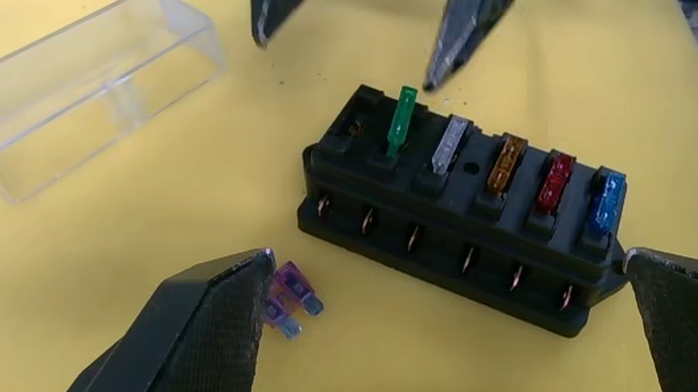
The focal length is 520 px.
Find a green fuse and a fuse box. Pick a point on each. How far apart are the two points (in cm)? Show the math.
Green fuse: pixel (404, 108), depth ≈ 15.4 cm
Fuse box: pixel (498, 220), depth ≈ 14.8 cm
Gap across the image ≈ 4.3 cm
Depth gap = 15.4 − 14.8 = 0.6 cm
Total distance = √(gap across the image² + depth gap²) = √(4.3² + 0.6²) = 4.3 cm
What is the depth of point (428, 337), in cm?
15.6
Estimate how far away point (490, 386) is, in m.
0.148
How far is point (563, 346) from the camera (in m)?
0.159
